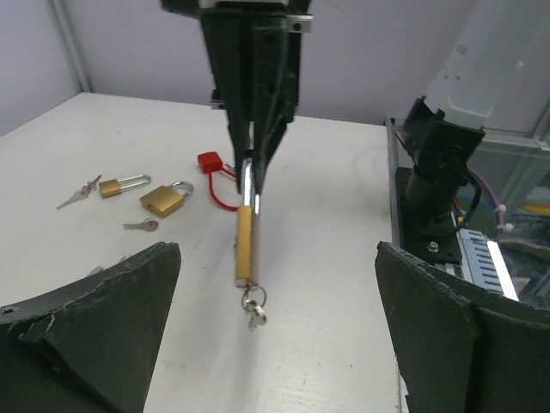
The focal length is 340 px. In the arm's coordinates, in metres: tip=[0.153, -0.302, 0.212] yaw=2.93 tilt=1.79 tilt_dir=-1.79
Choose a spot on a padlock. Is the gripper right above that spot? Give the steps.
Padlock: pixel (163, 201)
Where the gripper would land: below the image
Error right in the image ≈ -0.156 m
Error up in the image ≈ 0.260 m
Image right, in the arm's axes = (cos(yaw), sin(yaw)) = (cos(2.93), sin(2.93)) = (-0.978, 0.210)
Image up, in the arm's axes = (-sin(yaw), cos(yaw)) = (-0.210, -0.978)
Move = error right × image right + error up × image up = -0.156 × (-0.978, 0.210) + 0.260 × (-0.210, -0.978) = (0.098, -0.287) m
Target = tip + move = (0.153, -0.302) + (0.098, -0.287) = (0.251, -0.589) m
Length of the move = √(0.098² + (-0.287)²) = 0.303 m
Lined up (within 0.02 m)? 0.303 ≥ 0.02, so no
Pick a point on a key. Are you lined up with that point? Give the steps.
Key: pixel (149, 225)
Where the gripper would land: below the image
Error right in the image ≈ -0.168 m
Error up in the image ≈ 0.225 m
Image right, in the arm's axes = (cos(yaw), sin(yaw)) = (cos(2.93), sin(2.93)) = (-0.978, 0.210)
Image up, in the arm's axes = (-sin(yaw), cos(yaw)) = (-0.210, -0.978)
Move = error right × image right + error up × image up = -0.168 × (-0.978, 0.210) + 0.225 × (-0.210, -0.978) = (0.117, -0.255) m
Target = tip + move = (0.153, -0.302) + (0.117, -0.255) = (0.270, -0.557) m
Length of the move = √(0.117² + (-0.255)²) = 0.281 m
Lined up (within 0.02 m)? 0.281 ≥ 0.02, so no
